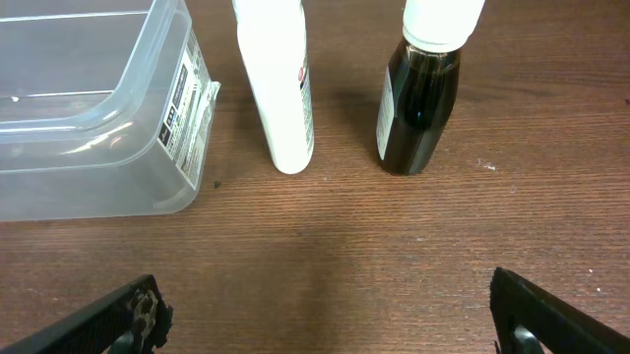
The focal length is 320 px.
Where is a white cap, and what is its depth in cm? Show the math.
Pixel: (440, 20)
Opposite edges: (404, 26), (474, 26)
Apparent size = 474 − 404 = 70 px
Actual size ≈ 2.8 cm
Distance = focal length × actual size ÷ apparent size = 320 × 2.8 ÷ 70 = 12.8 cm
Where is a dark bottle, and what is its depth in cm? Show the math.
Pixel: (423, 68)
Opposite edges: (387, 72), (456, 92)
Apparent size = √((456 − 387)² + (92 − 72)²) = 72 px
Actual size ≈ 3.5 cm
Distance = focal length × actual size ÷ apparent size = 320 × 3.5 ÷ 72 = 15.6 cm
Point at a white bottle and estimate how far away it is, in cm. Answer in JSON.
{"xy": [272, 26], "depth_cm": 12.8}
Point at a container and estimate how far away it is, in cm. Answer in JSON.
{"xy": [84, 55], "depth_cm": 24.0}
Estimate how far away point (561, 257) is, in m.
0.178
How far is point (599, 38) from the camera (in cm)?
26.5
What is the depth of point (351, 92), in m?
0.252
